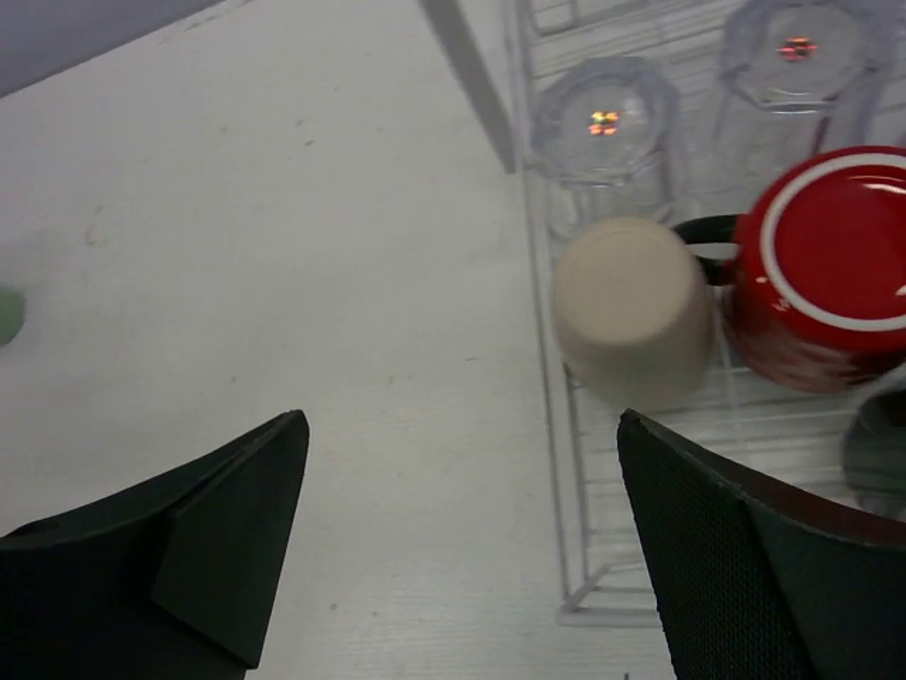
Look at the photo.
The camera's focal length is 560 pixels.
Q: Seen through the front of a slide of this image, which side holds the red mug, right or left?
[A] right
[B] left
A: A
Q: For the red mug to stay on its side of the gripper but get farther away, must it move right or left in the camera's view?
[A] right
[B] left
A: A
